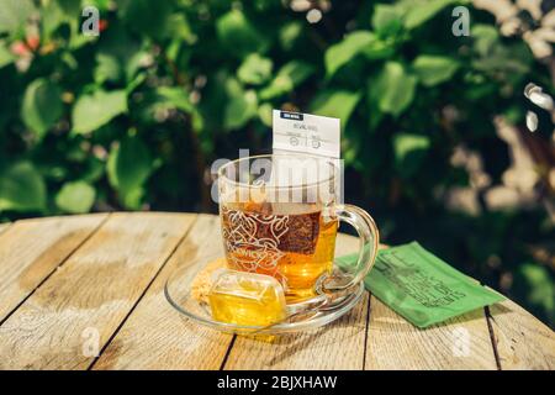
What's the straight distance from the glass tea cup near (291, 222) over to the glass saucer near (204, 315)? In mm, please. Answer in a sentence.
In the real scene, the glass tea cup near (291, 222) and the glass saucer near (204, 315) are separated by 87 mm, point to point.
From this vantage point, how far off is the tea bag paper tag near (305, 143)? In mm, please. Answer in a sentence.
The range from the camera to the tea bag paper tag near (305, 143) is 712 mm.
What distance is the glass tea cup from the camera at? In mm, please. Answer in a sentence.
From the look of it, the glass tea cup is 679 mm from the camera.
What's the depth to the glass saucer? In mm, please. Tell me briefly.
The glass saucer is at a depth of 694 mm.
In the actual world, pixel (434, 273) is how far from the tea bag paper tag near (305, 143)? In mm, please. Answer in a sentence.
The segment joining pixel (434, 273) and the tea bag paper tag near (305, 143) has a length of 142 mm.
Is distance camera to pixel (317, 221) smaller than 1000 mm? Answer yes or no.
Yes.
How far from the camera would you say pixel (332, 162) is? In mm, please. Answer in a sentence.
Relative to the camera, pixel (332, 162) sits at a depth of 706 mm.
